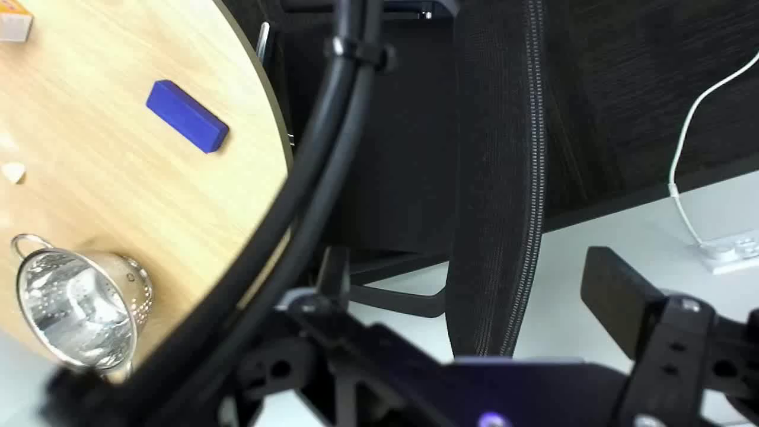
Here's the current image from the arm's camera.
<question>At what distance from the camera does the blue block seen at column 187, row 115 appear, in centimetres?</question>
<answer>66.8</answer>
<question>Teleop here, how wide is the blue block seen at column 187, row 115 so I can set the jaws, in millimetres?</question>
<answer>56</answer>
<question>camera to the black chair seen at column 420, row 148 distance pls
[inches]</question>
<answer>34.9</answer>
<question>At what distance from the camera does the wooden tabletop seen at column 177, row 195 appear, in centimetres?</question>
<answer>75.3</answer>
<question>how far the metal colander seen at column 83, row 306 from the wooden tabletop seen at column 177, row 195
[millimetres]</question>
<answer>300</answer>
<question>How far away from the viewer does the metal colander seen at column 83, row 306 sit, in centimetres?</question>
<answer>81.8</answer>
